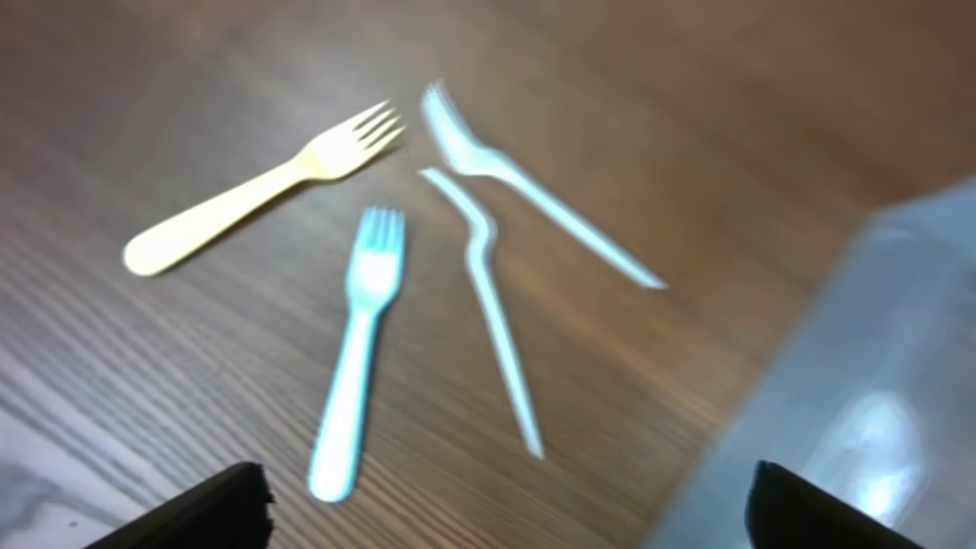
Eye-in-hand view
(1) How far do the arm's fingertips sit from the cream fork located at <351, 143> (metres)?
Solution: 0.249
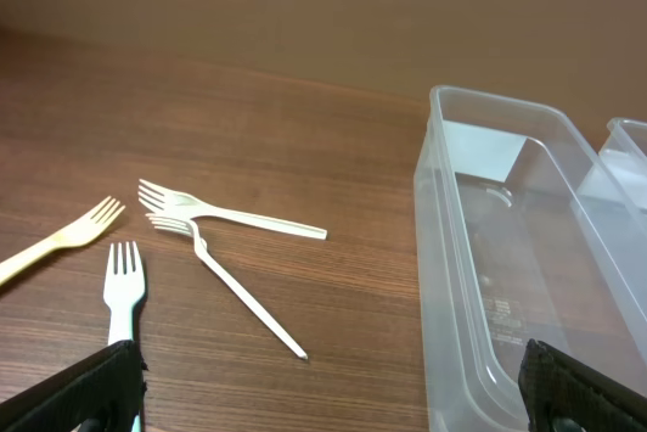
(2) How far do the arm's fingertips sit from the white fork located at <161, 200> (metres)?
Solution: 0.298
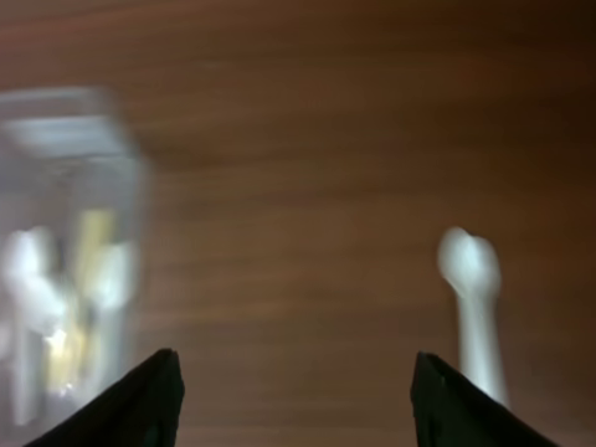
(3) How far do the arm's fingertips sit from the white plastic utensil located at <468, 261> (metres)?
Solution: 0.300
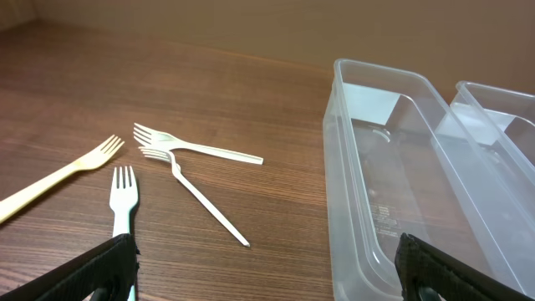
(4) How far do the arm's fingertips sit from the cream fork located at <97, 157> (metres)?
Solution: 0.286
